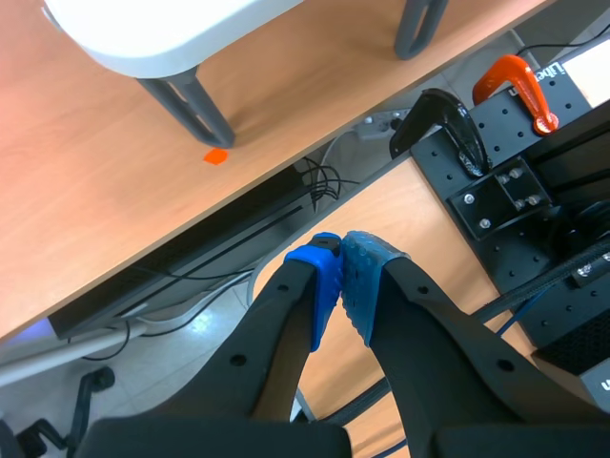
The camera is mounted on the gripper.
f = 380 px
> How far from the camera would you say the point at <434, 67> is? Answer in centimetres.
43.6 centimetres
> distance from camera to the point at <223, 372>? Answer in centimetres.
6.5 centimetres
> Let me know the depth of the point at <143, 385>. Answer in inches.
45.0 inches
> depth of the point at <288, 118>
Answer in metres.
0.441 metres
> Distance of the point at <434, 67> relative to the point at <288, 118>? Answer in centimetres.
18.1 centimetres
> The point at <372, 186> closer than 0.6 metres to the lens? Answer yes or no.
yes
